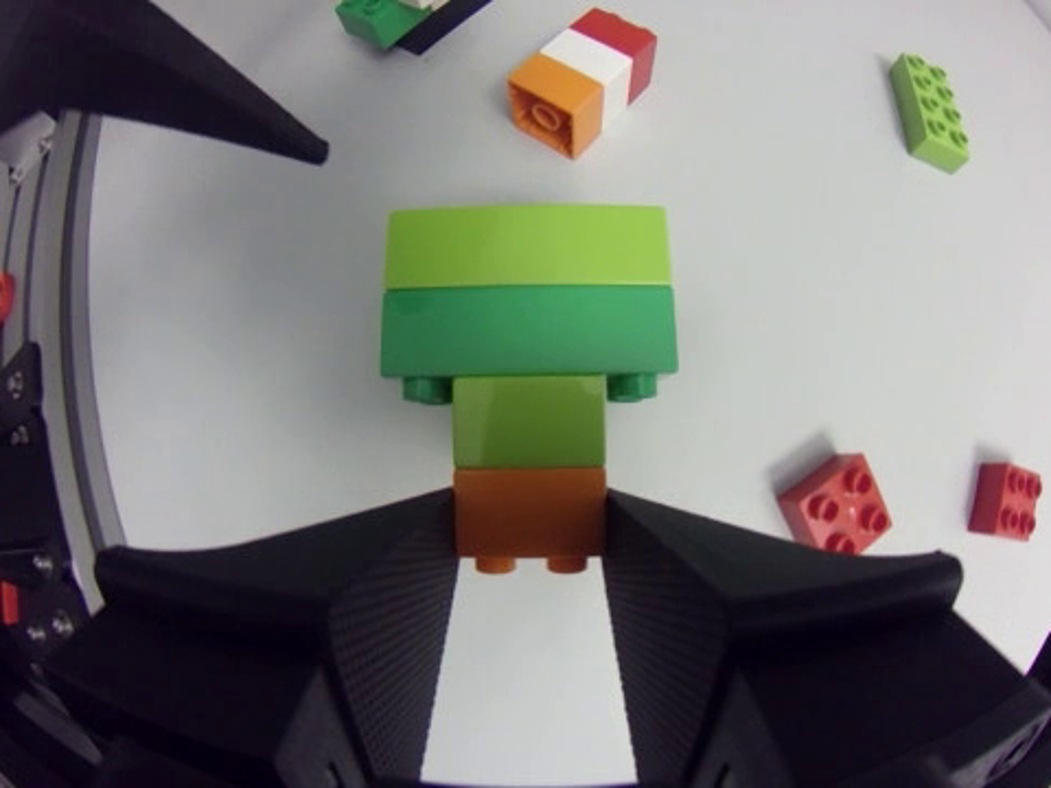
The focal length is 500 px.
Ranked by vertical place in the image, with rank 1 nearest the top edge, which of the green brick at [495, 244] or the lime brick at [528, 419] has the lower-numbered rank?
the green brick
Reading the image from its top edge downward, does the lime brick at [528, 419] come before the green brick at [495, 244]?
no
